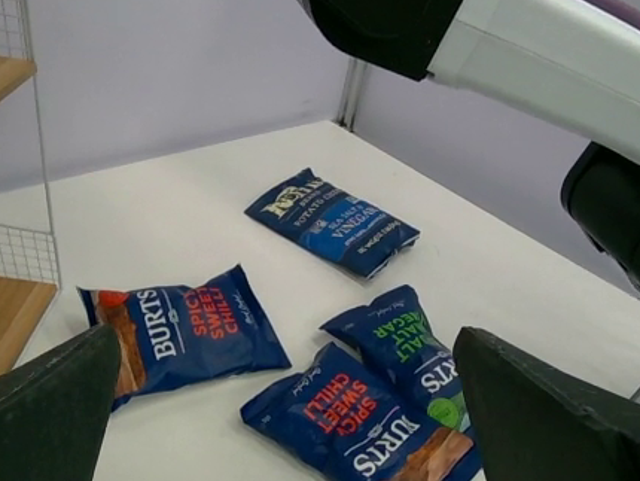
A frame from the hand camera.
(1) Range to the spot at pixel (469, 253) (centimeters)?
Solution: It's roughly 83.9 cm from the lens.
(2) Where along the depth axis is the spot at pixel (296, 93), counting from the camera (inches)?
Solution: Approximately 42.4 in.
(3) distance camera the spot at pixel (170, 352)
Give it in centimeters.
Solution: 53.3 cm or so.
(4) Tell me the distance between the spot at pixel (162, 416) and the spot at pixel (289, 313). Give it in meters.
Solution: That's roughly 0.197 m.
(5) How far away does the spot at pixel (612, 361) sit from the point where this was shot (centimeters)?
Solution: The spot at pixel (612, 361) sits about 69.8 cm away.
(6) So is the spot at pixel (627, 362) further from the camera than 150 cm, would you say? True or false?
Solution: False
